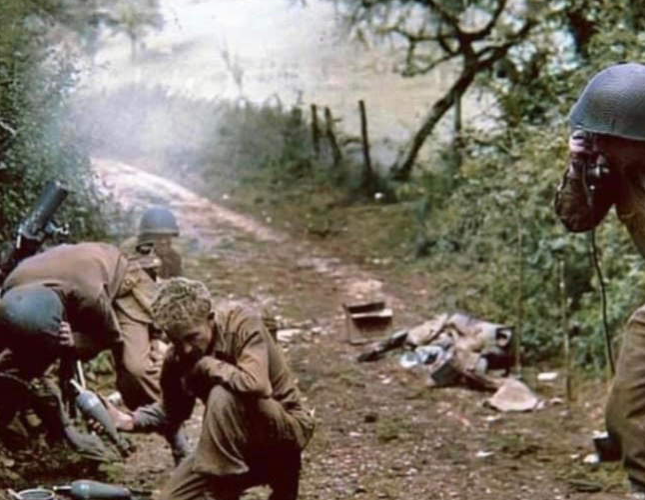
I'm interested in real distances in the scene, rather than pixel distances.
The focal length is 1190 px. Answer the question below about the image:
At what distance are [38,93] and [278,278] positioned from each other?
3.74 m

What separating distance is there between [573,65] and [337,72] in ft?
18.1

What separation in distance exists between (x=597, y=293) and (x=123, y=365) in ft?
12.3

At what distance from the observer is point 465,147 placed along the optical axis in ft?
43.2

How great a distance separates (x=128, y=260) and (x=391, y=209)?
7.72 metres

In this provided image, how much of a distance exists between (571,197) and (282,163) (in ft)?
39.2

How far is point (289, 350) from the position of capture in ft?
32.9

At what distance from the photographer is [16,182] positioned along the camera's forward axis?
8375mm

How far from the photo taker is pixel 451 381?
29.0 feet

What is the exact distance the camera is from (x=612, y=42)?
1013 cm

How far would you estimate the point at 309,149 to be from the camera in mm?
17315

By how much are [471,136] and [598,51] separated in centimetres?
268

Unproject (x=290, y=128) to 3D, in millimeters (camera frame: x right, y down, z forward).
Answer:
(-478, -1768, 17534)

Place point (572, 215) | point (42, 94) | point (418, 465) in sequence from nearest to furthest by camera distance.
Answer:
1. point (572, 215)
2. point (418, 465)
3. point (42, 94)

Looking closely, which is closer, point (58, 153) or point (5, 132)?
point (5, 132)

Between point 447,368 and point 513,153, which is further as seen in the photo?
point 513,153

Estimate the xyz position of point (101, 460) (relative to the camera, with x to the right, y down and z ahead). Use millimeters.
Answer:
(-1287, 1223, 6855)

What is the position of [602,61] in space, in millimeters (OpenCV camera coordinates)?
(2318, -1557, 10128)

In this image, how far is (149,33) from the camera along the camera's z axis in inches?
616

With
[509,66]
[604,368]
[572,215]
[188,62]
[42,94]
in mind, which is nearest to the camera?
[572,215]

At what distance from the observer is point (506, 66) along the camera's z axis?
13527 millimetres

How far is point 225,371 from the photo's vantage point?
5546 mm

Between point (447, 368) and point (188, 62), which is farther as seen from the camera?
point (188, 62)
